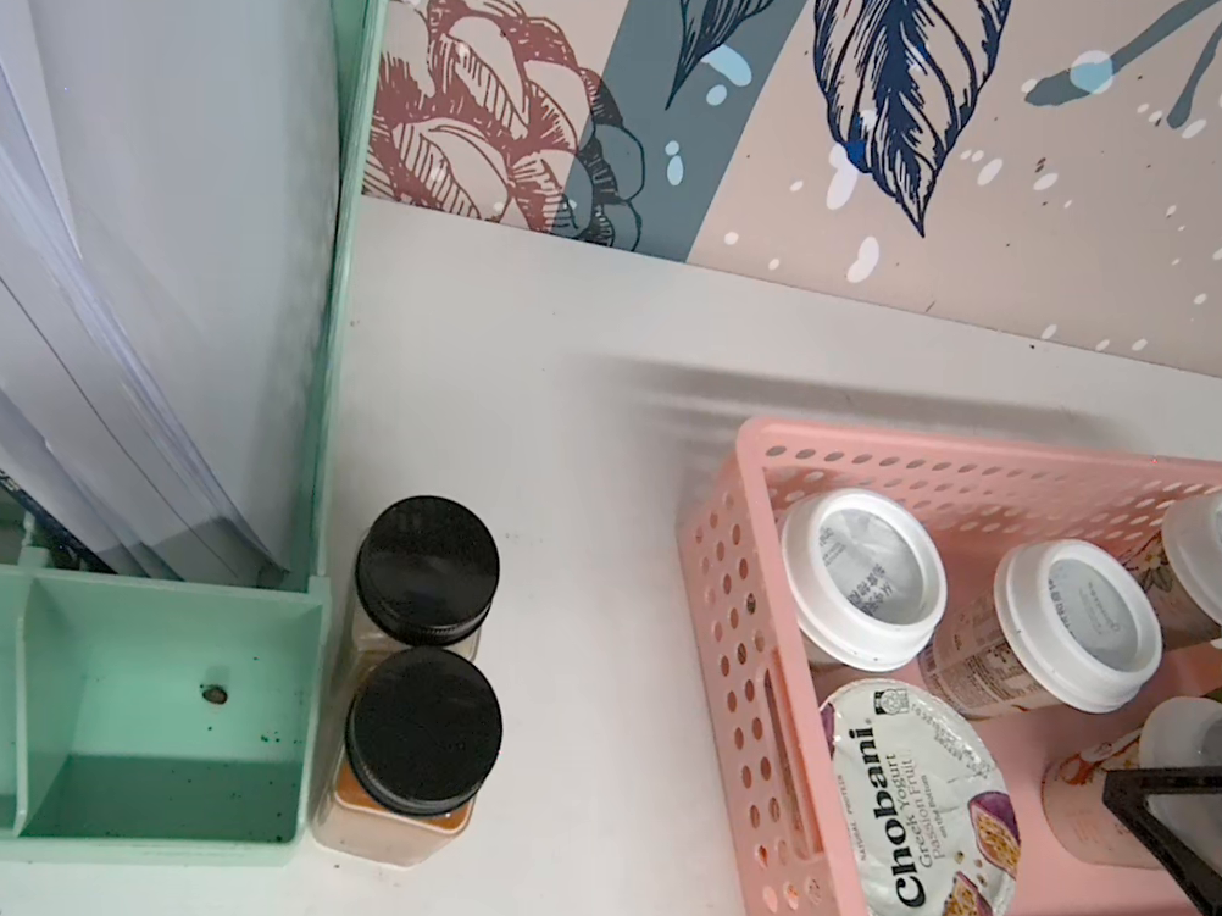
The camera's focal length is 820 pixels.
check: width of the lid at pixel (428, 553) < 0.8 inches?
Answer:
nope
